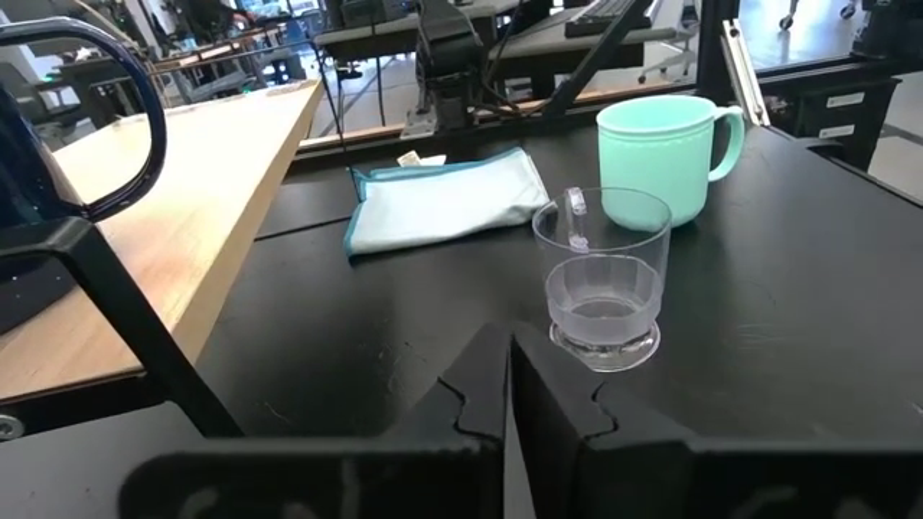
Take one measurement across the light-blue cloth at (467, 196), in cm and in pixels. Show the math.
Physical span ~ 19.4 cm
Edge pixels: (354, 213), (542, 186)
Span in pixels = sqrt((542 - 354)**2 + (213 - 186)**2) = 190 px
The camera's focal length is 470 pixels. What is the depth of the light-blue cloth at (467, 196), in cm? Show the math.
Distance from the camera = focal length * physical span / span in pixels = 470 * 19.4 / 190 = 48.0 cm
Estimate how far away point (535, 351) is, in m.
0.087
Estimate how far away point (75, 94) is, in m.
3.391
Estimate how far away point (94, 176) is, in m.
0.275
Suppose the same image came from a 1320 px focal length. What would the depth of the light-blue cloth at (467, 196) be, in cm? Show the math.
Distance from the camera = focal length * physical span / span in pixels = 1320 * 19.4 / 190 = 134.8 cm
